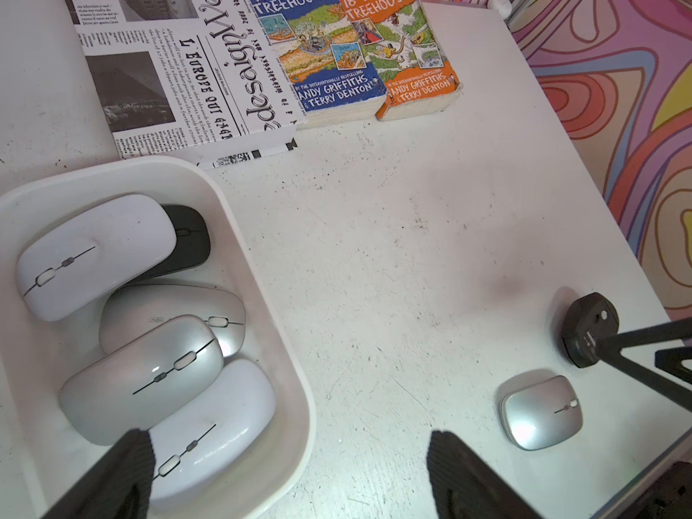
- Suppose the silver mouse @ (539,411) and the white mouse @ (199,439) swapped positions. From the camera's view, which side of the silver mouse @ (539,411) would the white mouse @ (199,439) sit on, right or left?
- Right
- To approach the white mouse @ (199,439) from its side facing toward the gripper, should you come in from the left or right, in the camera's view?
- Right
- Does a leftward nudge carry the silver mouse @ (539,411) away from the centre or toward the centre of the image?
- Toward the centre
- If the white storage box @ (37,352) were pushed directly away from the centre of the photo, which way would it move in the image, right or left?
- Left
